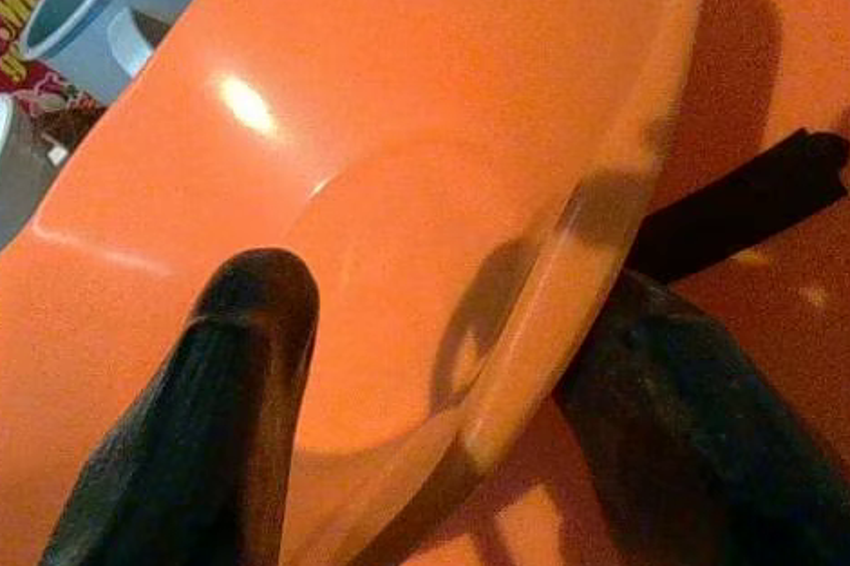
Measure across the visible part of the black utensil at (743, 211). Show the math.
Real size ≈ 1.2 cm
Edge pixels: (723, 176), (761, 242)
Apparent size = √((761 − 723)² + (242 − 176)²) = 76 px
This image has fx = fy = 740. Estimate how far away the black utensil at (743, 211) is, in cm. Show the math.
Distance = focal length × real size / apparent size = 740 × 1.2 / 76 = 11.7 cm
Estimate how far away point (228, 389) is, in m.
0.07
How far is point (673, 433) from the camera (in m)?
0.07
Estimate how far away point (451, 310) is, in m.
0.16
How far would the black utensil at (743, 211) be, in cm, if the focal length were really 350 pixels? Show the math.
Distance = focal length × real size / apparent size = 350 × 1.2 / 76 = 5.5 cm
